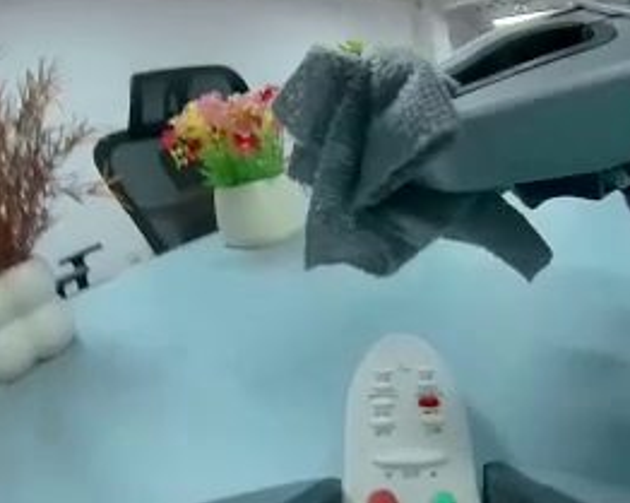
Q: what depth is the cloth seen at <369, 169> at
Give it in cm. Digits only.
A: 10.2
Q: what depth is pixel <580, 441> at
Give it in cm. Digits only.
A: 10.0
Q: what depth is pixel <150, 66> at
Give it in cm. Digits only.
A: 285.3
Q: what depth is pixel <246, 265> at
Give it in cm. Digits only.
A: 41.8
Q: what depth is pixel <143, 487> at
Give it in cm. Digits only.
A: 14.7
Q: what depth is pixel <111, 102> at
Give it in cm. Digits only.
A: 271.3
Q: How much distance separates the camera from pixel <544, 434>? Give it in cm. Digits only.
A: 11.0
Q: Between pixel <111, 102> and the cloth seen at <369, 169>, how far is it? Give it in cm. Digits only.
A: 325.6
